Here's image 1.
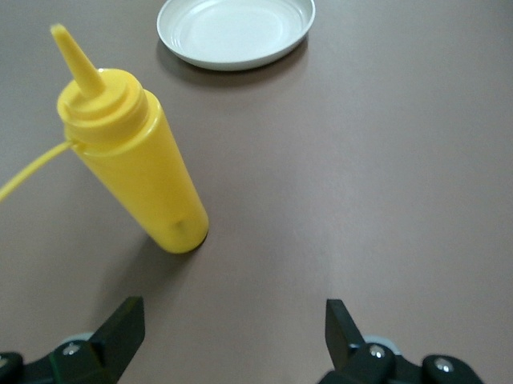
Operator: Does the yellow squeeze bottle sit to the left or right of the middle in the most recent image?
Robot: Left.
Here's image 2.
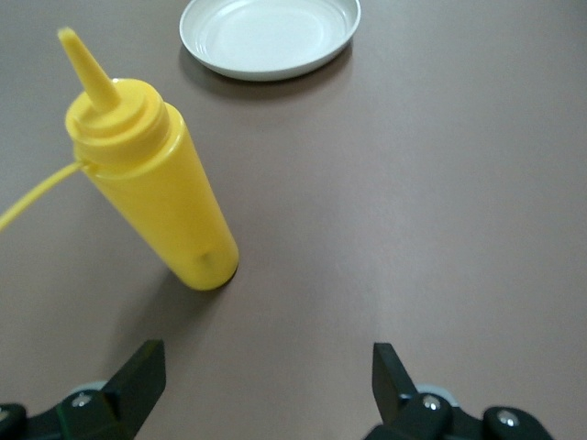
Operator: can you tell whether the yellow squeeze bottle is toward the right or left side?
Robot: Left.
